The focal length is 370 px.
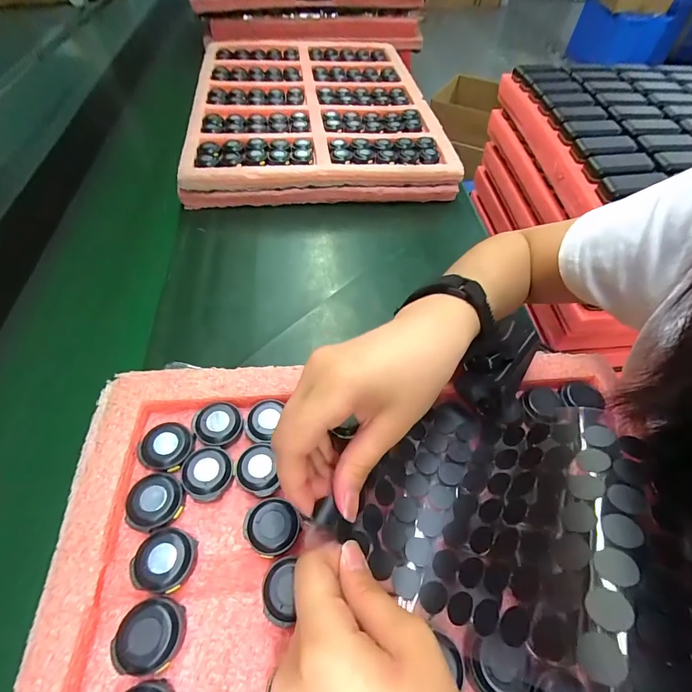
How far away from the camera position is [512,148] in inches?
30.76

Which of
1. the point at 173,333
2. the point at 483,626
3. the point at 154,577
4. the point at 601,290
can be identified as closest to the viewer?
the point at 483,626

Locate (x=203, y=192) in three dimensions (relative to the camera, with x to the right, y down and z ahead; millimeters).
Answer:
(-184, -198, 480)

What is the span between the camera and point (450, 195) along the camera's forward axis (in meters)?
0.522

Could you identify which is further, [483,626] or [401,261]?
[401,261]

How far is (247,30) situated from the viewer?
35.10 inches

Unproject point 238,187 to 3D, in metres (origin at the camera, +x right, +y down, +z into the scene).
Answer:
(-0.137, -0.204, 0.478)

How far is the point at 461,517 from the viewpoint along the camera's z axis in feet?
0.660

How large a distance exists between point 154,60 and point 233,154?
0.571m

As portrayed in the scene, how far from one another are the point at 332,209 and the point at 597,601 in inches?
19.23

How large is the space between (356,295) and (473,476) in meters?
0.258

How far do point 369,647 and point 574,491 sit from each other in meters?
0.109

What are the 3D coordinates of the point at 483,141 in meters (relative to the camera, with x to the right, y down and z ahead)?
(0.627, -0.930, 1.698)

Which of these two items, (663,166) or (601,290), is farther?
(663,166)

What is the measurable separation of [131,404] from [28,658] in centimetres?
12.5

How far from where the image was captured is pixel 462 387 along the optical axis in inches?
9.34

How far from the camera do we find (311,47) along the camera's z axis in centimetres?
78.1

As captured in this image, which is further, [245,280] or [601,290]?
[245,280]

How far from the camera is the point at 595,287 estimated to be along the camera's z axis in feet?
0.841

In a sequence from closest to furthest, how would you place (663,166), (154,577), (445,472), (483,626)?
(483,626), (154,577), (445,472), (663,166)

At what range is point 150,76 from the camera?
2.881ft

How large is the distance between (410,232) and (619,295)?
29.2 cm

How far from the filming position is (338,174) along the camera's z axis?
0.488m
